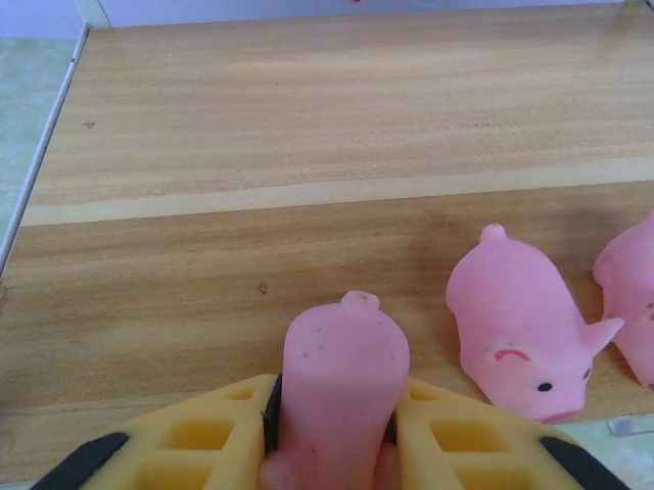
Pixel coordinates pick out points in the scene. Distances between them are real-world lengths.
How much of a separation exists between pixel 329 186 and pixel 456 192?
46 millimetres

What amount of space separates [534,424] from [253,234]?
3.84 inches

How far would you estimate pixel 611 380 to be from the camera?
11.2 centimetres

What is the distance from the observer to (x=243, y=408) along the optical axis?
73 millimetres

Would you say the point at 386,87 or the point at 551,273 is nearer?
the point at 551,273

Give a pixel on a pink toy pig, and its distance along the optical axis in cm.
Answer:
(345, 362), 7.3 cm

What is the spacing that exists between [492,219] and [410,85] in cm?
7.5

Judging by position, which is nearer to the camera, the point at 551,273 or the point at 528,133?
the point at 551,273

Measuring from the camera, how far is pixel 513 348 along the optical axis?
95 millimetres

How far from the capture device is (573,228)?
0.453 feet

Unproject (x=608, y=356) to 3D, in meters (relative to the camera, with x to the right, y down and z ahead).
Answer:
(0.081, 0.032, 0.114)

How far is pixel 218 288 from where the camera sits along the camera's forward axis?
126mm

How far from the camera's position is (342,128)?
162 mm

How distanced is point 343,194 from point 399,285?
4.0 centimetres

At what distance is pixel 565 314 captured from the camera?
0.310 feet

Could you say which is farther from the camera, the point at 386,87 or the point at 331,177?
the point at 386,87

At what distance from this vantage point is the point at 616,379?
0.366 ft

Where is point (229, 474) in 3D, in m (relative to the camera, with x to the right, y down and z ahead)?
(-0.013, 0.031, 0.053)
